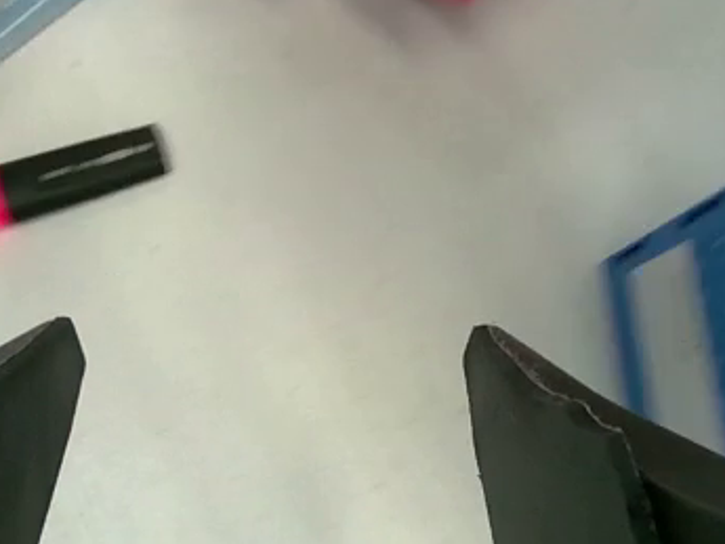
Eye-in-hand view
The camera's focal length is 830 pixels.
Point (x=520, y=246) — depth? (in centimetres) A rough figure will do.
about 37cm

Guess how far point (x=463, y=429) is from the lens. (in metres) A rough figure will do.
about 0.35m

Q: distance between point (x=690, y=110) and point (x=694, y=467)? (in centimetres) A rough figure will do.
about 33cm

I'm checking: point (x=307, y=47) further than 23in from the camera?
no

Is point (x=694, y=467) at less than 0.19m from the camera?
yes

